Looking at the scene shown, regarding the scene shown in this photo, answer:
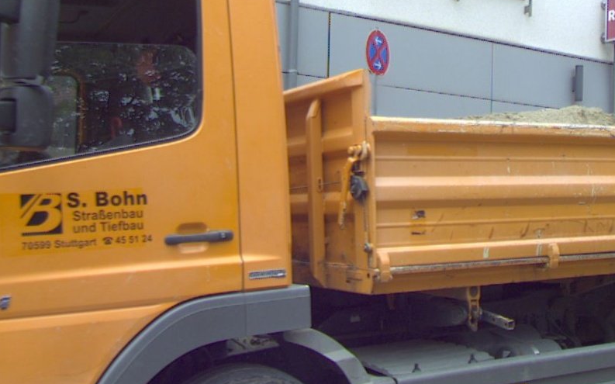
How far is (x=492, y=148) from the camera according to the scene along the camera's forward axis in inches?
137

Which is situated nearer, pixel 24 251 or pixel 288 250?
pixel 24 251

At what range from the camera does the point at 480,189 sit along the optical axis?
3.38 meters

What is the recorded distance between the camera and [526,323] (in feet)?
14.7

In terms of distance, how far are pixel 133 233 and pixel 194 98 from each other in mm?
535

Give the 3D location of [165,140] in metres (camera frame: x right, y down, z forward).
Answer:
(-0.52, -0.18, 2.79)

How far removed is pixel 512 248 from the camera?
11.4 ft

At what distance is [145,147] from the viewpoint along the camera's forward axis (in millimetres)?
3324

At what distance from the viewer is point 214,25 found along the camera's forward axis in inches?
116

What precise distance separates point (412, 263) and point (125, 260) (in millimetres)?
1188

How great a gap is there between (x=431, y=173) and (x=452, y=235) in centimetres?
28

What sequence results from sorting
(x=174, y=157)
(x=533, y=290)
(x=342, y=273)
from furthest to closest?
(x=533, y=290) → (x=342, y=273) → (x=174, y=157)

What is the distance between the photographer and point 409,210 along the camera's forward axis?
128 inches

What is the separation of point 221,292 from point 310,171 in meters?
0.87

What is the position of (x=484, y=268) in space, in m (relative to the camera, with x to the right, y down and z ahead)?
(0.81, 0.34, 3.51)

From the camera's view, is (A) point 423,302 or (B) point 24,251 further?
(A) point 423,302

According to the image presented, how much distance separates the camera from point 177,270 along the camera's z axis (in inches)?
110

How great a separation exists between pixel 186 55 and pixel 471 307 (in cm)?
169

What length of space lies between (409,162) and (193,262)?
1.02 m

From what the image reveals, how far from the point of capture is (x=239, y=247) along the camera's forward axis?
292cm

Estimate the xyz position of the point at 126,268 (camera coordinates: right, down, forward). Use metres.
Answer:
(-0.64, 0.26, 2.70)

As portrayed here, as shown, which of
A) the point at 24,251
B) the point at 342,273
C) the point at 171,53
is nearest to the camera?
the point at 24,251
